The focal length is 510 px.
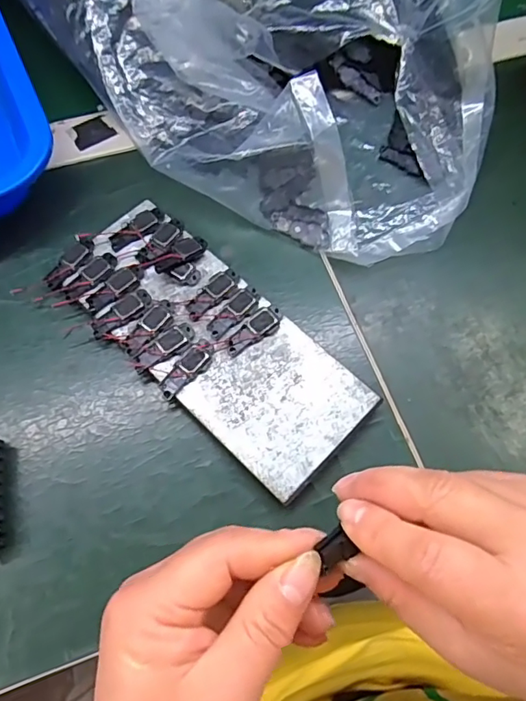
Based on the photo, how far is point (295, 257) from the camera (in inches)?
13.09

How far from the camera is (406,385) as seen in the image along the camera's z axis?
0.30 meters

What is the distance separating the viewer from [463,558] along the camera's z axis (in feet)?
0.55

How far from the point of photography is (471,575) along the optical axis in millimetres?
163

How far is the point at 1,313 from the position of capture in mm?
309

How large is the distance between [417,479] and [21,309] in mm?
245

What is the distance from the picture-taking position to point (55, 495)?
26.9 cm

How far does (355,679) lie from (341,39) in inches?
16.43

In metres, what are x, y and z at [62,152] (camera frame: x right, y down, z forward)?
(-0.140, -0.138, 0.357)

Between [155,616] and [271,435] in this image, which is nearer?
[155,616]

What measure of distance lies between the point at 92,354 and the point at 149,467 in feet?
0.25

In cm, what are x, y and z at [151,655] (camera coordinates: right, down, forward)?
(-3.7, 10.0, 16.8)

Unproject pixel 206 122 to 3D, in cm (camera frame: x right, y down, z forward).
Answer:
(-3.8, -15.3, 34.4)

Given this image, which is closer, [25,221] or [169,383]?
[169,383]

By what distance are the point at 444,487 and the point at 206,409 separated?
139mm

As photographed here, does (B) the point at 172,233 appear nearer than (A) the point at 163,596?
No

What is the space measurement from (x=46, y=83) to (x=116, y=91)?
0.407ft

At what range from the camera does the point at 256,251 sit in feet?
1.09

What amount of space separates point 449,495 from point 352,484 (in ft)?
0.13

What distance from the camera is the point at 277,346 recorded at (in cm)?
29.7

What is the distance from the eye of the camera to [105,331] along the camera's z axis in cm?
29.6

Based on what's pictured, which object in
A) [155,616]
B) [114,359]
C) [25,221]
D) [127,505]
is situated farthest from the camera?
[25,221]

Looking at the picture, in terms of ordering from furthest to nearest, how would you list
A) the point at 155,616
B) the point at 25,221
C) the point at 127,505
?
the point at 25,221 → the point at 127,505 → the point at 155,616
